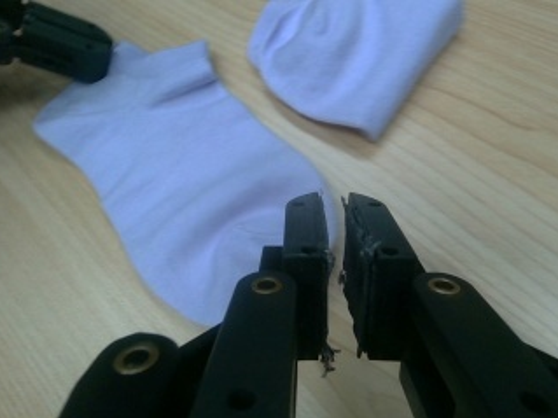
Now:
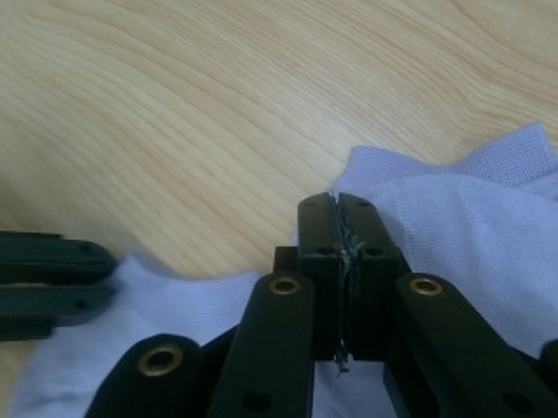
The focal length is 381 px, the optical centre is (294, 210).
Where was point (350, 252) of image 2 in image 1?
on the gripper
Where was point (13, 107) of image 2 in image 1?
out of view
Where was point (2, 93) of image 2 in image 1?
out of view
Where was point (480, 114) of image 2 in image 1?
out of view
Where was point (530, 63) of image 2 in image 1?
out of view
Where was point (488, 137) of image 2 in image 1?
out of view
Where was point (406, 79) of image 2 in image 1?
out of view
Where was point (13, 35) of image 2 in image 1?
out of view
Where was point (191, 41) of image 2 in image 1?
out of view
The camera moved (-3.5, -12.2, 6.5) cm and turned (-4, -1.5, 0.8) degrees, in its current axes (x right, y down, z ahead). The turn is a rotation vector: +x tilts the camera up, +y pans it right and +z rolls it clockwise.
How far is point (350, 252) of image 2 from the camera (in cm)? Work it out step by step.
Same point in image 1: it moves with the camera, so can't triangulate
Depth ≈ 8.4 cm
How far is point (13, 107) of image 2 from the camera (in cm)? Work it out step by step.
Same point in image 1: out of view, so can't triangulate
Depth ≈ 19.8 cm
